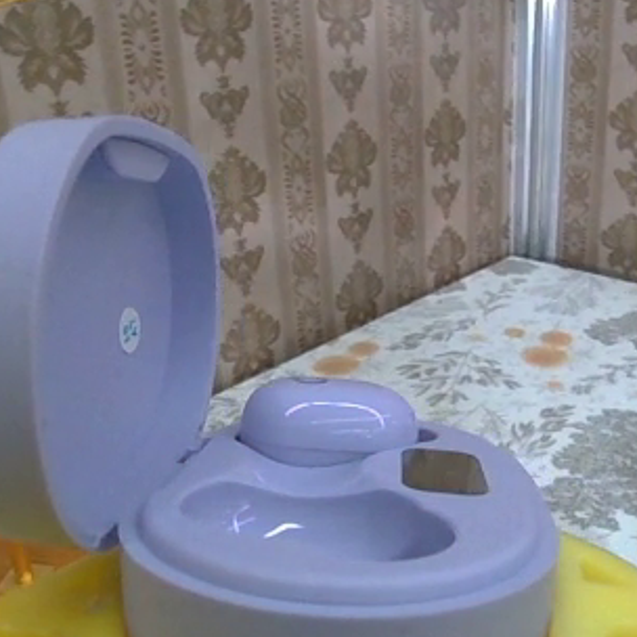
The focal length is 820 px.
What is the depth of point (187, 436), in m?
0.102
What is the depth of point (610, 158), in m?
0.908
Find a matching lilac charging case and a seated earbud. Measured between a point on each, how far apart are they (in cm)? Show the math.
Matching lilac charging case: pixel (325, 602), depth ≈ 5.7 cm
Seated earbud: pixel (325, 418), depth ≈ 9.0 cm
Difference in the image plane ≈ 0.8 cm
Depth difference = 9.0 - 5.7 = 3.3 cm
Total distance = √(difference in the image plane² + depth difference²) = √(0.8² + 3.3²) = 3.4 cm
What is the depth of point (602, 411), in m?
0.623
